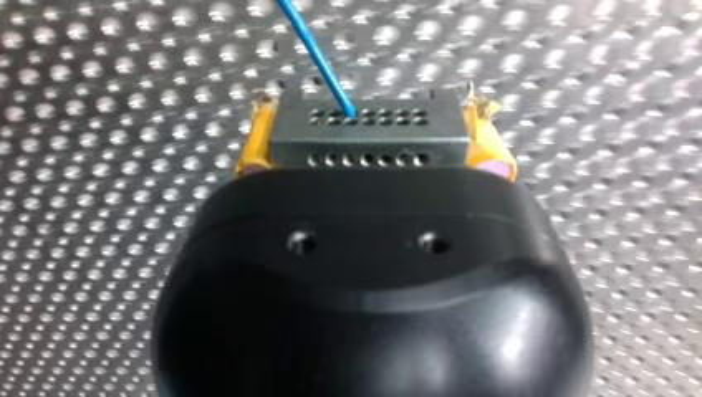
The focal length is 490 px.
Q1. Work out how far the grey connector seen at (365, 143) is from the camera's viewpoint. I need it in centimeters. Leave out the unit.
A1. 10.5

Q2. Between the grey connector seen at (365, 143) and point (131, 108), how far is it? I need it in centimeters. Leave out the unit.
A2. 21.8

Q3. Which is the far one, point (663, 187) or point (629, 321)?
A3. point (629, 321)

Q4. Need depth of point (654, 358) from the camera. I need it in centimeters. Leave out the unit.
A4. 31.7

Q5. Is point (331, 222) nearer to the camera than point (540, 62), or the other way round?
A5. point (331, 222)

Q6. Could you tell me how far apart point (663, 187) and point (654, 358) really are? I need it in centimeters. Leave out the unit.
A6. 12.3

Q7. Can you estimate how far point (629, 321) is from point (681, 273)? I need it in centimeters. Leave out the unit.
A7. 4.2

